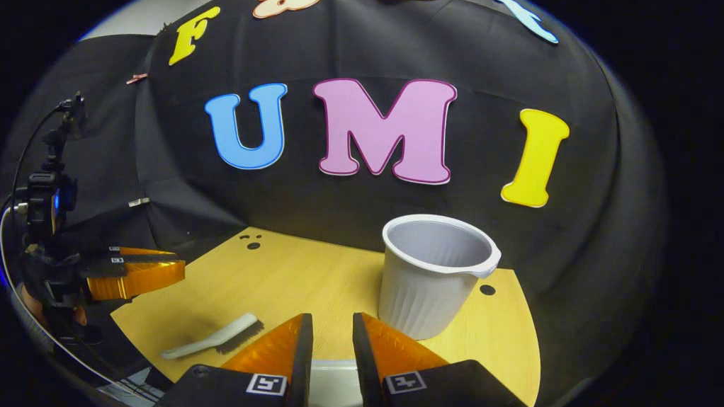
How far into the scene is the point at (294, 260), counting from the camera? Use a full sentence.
The distance between the camera and the point at (294, 260) comes out to 28.1 inches.
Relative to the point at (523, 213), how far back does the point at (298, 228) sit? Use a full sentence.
The point at (298, 228) sits deeper in the scene than the point at (523, 213), by 11.2 inches.
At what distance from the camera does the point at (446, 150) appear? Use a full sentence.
The point at (446, 150) sits 20.6 inches from the camera.
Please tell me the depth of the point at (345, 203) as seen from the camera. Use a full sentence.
The camera is separated from the point at (345, 203) by 27.1 inches.
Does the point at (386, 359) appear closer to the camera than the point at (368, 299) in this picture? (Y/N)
Y
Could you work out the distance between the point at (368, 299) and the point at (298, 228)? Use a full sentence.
From the point at (368, 299) to the point at (298, 228) it is 16.7 inches.
